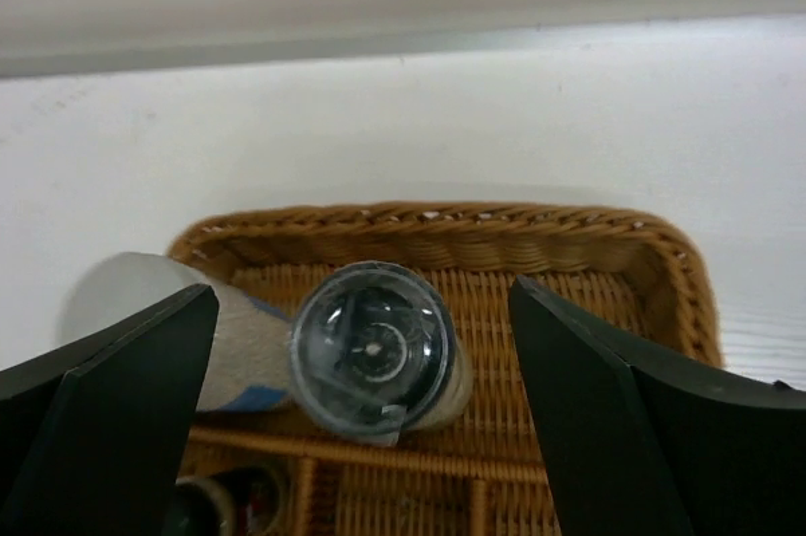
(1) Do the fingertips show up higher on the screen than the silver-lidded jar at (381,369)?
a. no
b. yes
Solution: b
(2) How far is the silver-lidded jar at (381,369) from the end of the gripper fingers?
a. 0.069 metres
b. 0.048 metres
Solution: b
